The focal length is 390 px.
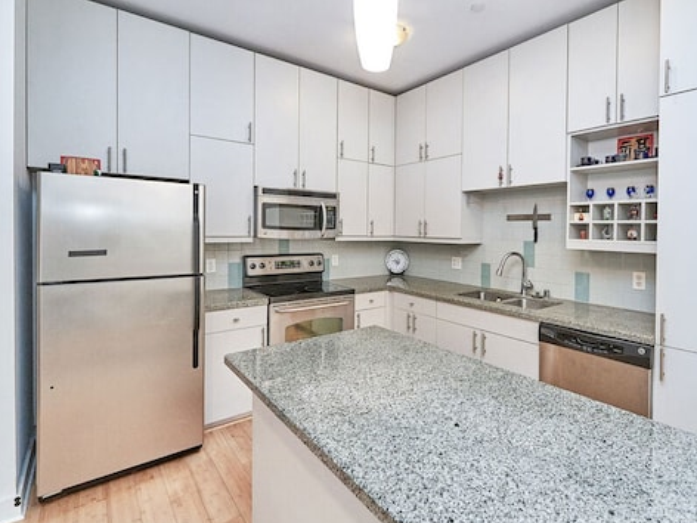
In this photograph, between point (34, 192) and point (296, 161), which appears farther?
point (296, 161)

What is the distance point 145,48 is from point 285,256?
1.71m

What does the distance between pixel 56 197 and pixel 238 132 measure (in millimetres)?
1215

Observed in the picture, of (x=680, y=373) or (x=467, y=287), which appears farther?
(x=467, y=287)

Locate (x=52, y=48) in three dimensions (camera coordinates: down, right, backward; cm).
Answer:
(-115, -159, -213)

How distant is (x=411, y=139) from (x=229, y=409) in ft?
8.38

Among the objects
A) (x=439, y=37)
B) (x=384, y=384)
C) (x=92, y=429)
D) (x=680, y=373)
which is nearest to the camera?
(x=384, y=384)

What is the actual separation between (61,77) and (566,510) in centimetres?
282

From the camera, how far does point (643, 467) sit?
737mm

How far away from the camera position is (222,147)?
2.68m

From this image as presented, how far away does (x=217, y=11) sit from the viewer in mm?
2339

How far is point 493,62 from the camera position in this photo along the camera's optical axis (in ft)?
8.66

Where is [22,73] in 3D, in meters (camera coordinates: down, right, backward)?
(-0.93, -1.60, -1.96)

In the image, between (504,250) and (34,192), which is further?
(504,250)

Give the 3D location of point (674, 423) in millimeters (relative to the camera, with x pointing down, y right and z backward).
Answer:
(729, 1476, -1727)

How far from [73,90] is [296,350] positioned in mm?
1989

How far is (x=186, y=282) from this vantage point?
221cm

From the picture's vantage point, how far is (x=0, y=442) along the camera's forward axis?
70.2 inches

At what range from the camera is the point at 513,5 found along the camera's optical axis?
84.2 inches

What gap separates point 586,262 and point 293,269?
7.19 feet

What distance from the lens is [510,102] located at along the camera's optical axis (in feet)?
8.38

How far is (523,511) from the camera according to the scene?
0.63m

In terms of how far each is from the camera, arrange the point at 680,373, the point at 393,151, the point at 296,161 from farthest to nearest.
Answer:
the point at 393,151 → the point at 296,161 → the point at 680,373
